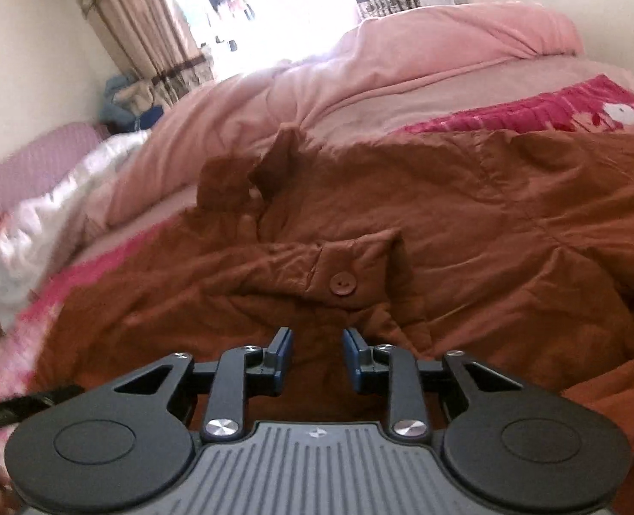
Looking from the camera, how much further away is the surface at 563,102 than the surface at 529,293? Write numbers in words. Thirteen centimetres
Looking from the camera, how much further away is the surface at 255,22 than the surface at 376,39? Write numbers in words. One hundred seventy-three centimetres
Looking from the camera, how much further away is the surface at 371,86 than the surface at 542,285? Write numbers in words. Forty-six centimetres
Checking: how far is the surface at 132,70 from my camera right now? Write numbers in words. One hundred ninety-one centimetres
Kindly provide the distance between the surface at 376,39 and the surface at 542,285. Write numbers in words. Seventy-one centimetres
